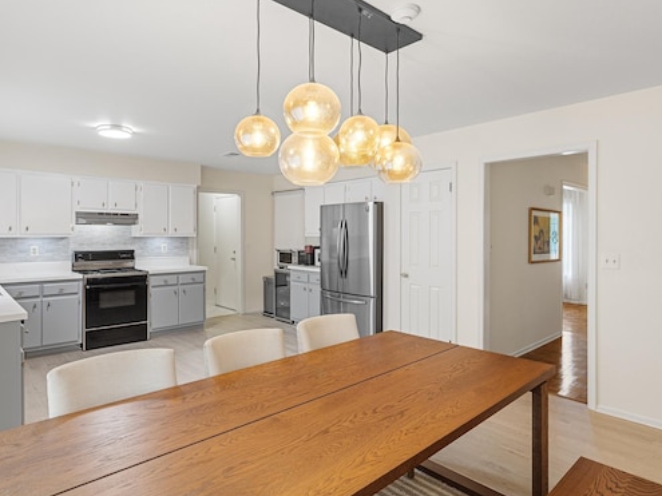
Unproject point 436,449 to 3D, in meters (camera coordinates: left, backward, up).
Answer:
(-0.31, -1.24, -0.60)

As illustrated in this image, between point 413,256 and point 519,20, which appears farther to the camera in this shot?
point 413,256

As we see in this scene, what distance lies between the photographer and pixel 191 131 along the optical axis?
4.12 meters

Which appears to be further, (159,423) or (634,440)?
(634,440)

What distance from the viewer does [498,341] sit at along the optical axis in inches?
170

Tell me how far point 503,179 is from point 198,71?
10.5 ft

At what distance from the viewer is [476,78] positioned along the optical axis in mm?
2800

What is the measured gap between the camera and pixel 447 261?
13.7ft

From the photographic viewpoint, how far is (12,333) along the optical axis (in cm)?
241

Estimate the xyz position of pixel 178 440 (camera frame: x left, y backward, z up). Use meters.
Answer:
(0.45, -1.22, -0.57)

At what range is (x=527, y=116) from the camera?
3597mm

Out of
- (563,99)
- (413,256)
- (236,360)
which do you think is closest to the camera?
(236,360)

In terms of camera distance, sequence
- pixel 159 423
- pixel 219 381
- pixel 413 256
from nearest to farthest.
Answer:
pixel 159 423, pixel 219 381, pixel 413 256

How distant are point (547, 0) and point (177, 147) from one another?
13.3 feet

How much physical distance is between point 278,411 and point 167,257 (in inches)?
196

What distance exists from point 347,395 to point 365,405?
0.11 metres

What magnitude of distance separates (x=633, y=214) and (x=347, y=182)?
3.13 m

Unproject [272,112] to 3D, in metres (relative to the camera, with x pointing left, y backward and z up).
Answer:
(0.50, -3.49, 1.14)

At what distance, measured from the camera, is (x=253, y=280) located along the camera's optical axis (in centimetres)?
688

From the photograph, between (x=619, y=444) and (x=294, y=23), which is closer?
(x=294, y=23)

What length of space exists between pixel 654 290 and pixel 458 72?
2064 mm

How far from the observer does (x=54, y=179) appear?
15.7 feet

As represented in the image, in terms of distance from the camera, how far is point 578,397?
3.51 metres
